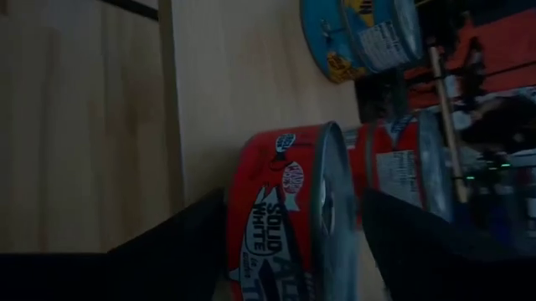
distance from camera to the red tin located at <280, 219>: 8.4 cm
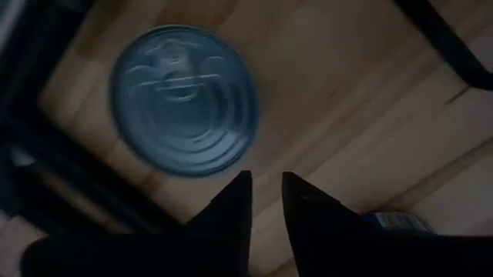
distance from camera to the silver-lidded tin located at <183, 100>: 16.0 cm
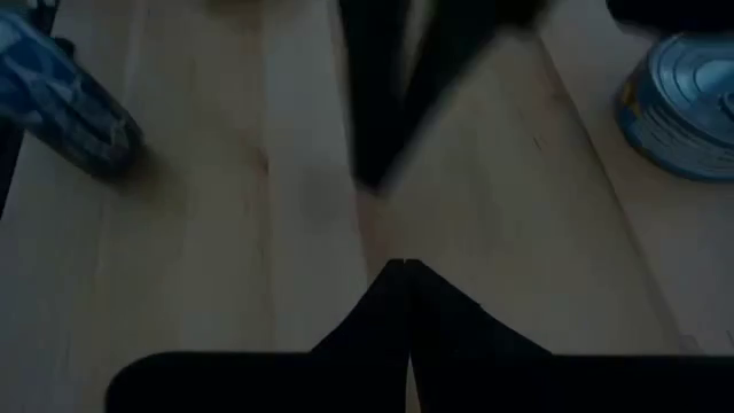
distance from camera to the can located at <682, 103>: 18.6 cm
